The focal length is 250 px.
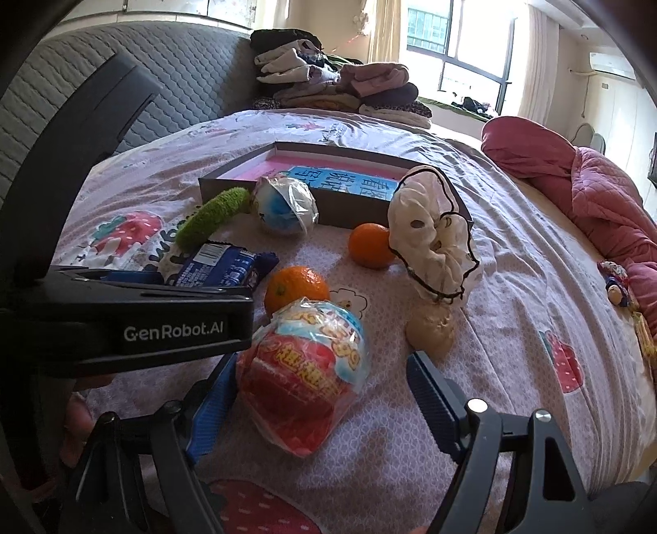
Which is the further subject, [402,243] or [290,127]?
[290,127]

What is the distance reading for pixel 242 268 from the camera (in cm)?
15.7

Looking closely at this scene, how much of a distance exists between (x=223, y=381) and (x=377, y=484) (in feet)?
0.277

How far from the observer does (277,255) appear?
19.7 cm

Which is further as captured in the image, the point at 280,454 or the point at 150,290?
the point at 280,454

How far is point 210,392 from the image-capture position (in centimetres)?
8.0

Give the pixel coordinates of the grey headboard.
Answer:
(185,74)

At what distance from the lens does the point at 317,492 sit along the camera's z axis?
8.7 cm

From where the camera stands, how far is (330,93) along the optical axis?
1081 mm

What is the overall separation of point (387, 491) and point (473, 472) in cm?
6.6

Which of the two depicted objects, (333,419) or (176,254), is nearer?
(333,419)

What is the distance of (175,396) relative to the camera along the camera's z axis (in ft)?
0.363

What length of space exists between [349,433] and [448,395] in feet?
0.182

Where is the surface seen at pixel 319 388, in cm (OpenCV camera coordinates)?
(-0.2, 3.7, 8.7)

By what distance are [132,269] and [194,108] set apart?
1.018 m

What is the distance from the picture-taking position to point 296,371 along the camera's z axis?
0.284ft

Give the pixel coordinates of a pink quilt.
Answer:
[596, 206]

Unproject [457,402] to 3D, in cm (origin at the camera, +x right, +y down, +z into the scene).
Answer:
(4.6, 4.0, 7.3)

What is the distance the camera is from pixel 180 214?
0.800 ft
